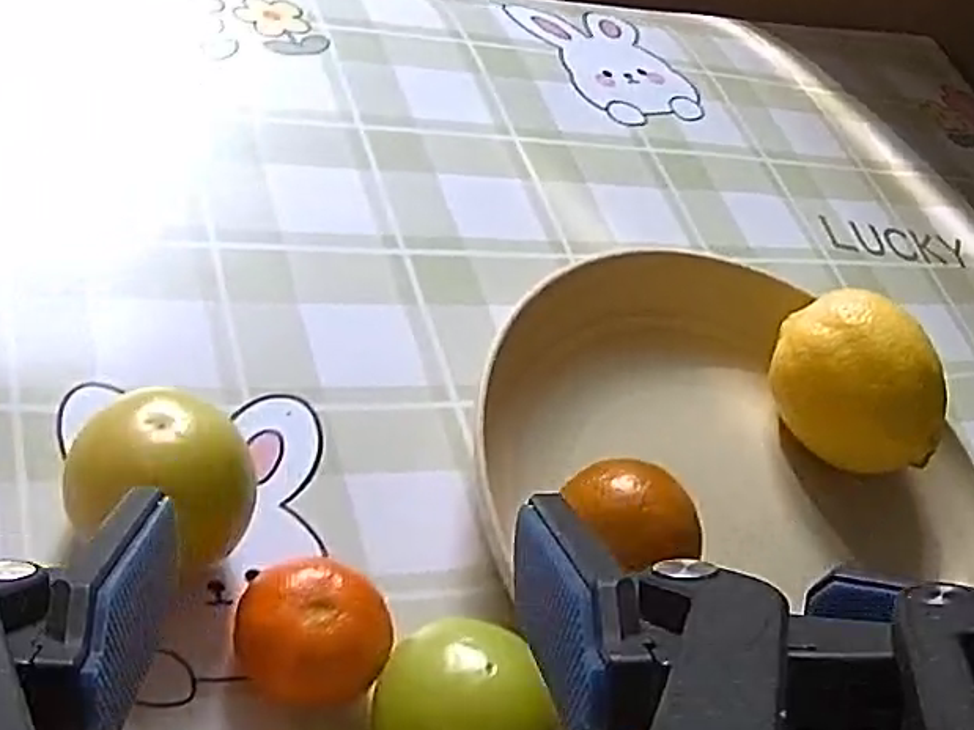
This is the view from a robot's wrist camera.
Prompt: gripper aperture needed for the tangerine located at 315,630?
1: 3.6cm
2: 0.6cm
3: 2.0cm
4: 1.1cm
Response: 1: 3.6cm

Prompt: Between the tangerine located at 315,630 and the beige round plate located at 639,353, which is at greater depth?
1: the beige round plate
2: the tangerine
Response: 1: the beige round plate

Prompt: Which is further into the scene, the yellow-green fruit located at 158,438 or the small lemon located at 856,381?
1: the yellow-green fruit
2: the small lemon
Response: 2: the small lemon

